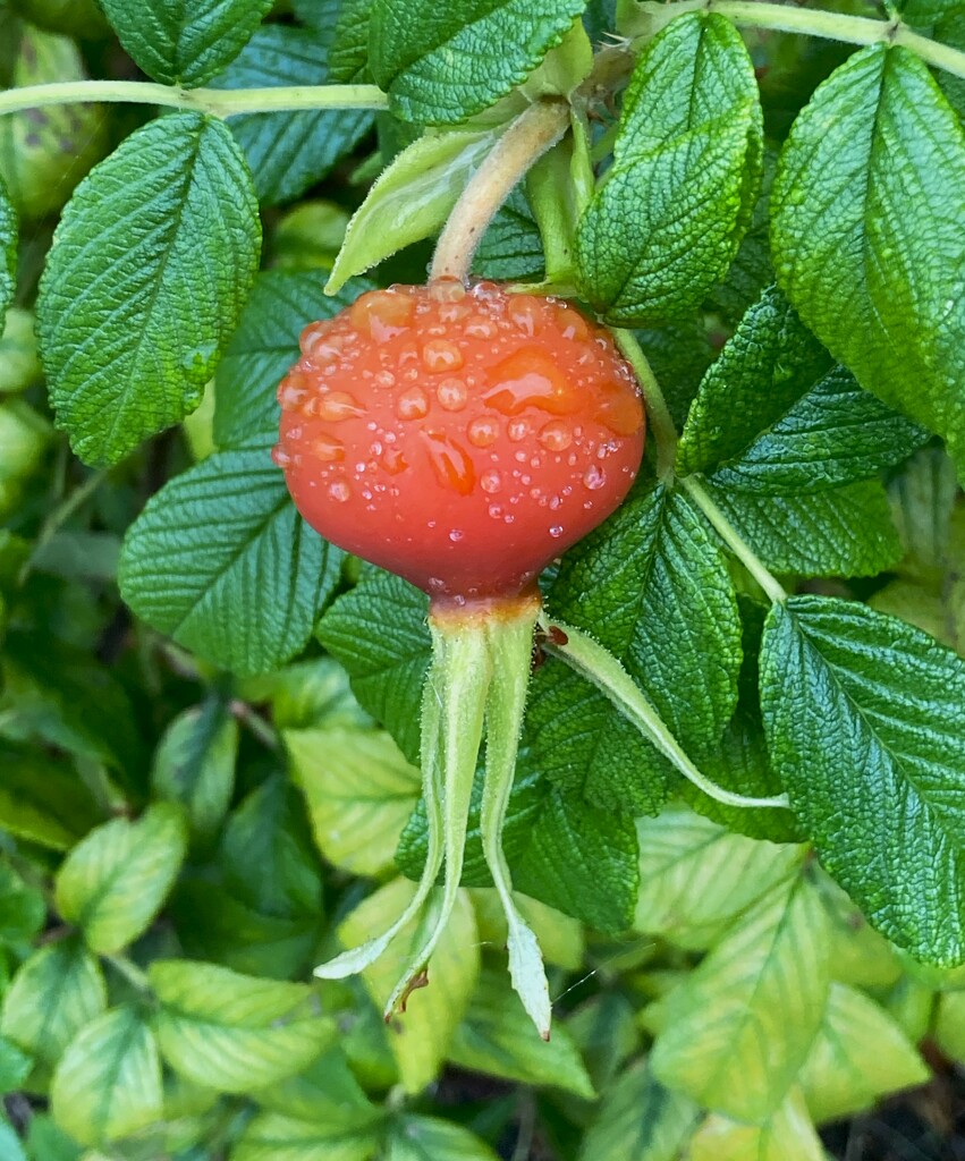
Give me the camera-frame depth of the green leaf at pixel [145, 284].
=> I'd say 5 in.
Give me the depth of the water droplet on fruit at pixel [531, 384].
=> I'd say 4 in.
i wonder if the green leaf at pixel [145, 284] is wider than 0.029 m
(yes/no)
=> no
